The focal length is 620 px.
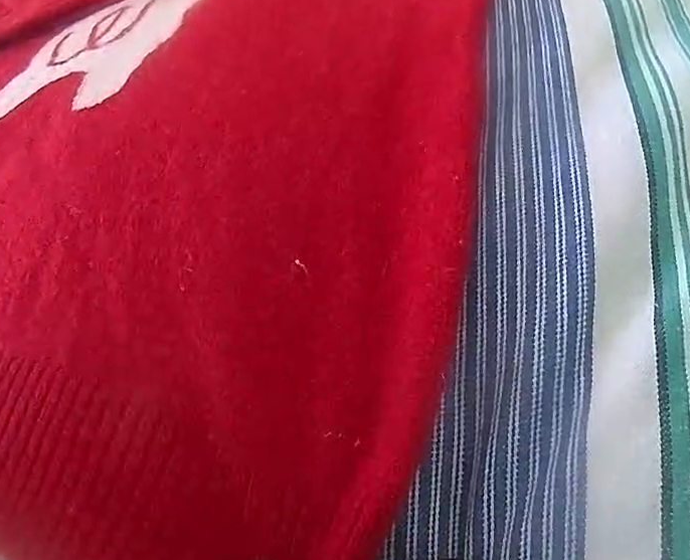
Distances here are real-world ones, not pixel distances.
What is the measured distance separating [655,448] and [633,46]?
0.454 ft

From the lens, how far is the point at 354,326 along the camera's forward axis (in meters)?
0.131

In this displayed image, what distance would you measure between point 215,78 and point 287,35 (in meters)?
0.031

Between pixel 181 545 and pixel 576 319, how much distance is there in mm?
94

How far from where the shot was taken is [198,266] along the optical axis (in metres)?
0.143

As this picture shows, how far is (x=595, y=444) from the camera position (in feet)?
0.361

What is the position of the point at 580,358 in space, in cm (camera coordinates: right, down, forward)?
(4.9, 1.5, 12.2)

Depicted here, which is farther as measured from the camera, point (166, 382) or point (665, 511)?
point (166, 382)

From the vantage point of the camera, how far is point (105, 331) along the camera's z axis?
13.7 cm

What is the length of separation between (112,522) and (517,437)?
8.3 centimetres

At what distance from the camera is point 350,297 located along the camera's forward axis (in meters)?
0.136

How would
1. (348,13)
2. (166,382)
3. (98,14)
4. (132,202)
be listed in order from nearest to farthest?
1. (166,382)
2. (132,202)
3. (348,13)
4. (98,14)

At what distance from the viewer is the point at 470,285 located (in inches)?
5.46

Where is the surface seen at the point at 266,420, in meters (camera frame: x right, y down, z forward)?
(-0.016, 0.027, 0.119)

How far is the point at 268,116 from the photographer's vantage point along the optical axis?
0.174m

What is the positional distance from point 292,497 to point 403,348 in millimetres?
38

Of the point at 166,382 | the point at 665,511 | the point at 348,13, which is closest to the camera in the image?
the point at 665,511

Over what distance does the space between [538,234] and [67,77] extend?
201mm

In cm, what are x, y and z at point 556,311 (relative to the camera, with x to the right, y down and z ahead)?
(4.6, 0.6, 13.0)

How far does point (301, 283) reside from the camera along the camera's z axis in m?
0.138

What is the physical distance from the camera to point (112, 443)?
0.119m

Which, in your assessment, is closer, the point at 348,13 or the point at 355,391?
the point at 355,391
